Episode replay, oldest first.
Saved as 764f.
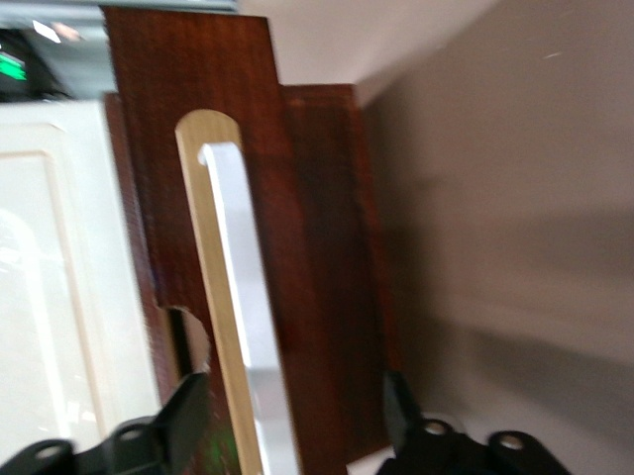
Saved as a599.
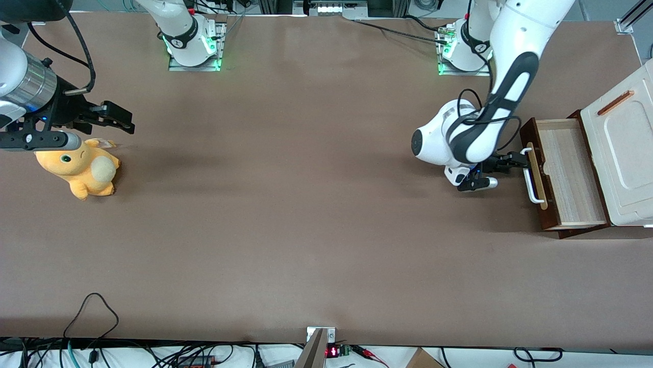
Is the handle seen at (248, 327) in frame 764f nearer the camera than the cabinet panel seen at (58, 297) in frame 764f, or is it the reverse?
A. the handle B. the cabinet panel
A
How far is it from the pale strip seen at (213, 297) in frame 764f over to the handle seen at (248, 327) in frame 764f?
1.9 cm.
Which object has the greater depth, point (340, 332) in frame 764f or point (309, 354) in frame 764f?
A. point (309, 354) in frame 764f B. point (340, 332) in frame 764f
B
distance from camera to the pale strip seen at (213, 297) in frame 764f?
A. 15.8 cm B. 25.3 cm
A
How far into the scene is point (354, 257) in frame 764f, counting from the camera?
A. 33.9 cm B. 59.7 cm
A
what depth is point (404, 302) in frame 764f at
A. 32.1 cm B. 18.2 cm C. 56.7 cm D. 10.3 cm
A
